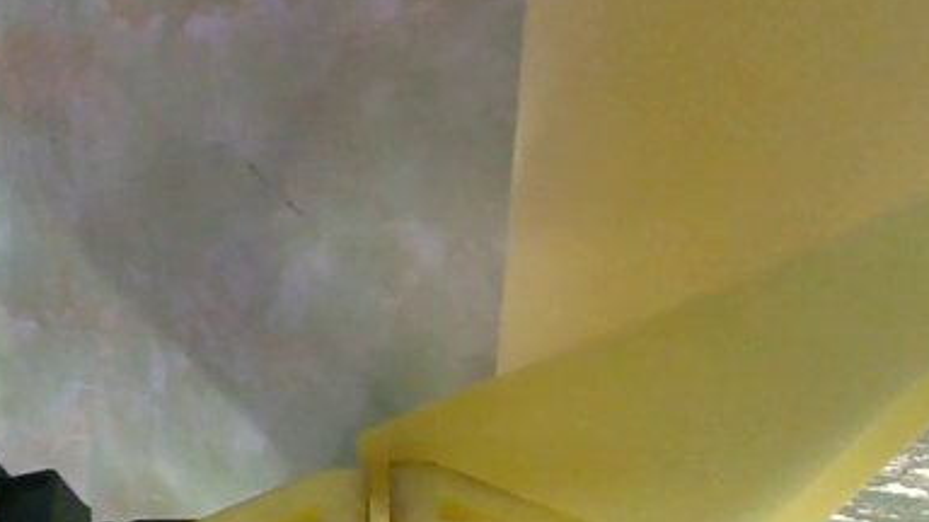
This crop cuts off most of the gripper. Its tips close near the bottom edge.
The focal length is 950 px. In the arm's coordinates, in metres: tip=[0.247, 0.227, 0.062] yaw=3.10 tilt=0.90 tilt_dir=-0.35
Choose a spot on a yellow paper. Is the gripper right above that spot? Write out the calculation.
Yellow paper: pixel (826, 122)
Where the gripper would land: (586, 404)
Offset right in the image ≈ 0.021 m
Offset up in the image ≈ 0.036 m
Image right, in the arm's axes = (cos(yaw), sin(yaw)) = (cos(3.10), sin(3.10)) = (-0.999, 0.042)
Image up, in the arm's axes = (-sin(yaw), cos(yaw)) = (-0.042, -0.999)
Move = offset right × image right + offset up × image up = 0.021 × (-0.999, 0.042) + 0.036 × (-0.042, -0.999) = (-0.022, -0.035) m
New position = tip + move = (0.247, 0.227) + (-0.022, -0.035) = (0.225, 0.192) m
Length of the move = √((-0.022)² + (-0.035)²) = 0.041 m
Lined up (within 0.02 m)? 0.041 ≥ 0.02, so no
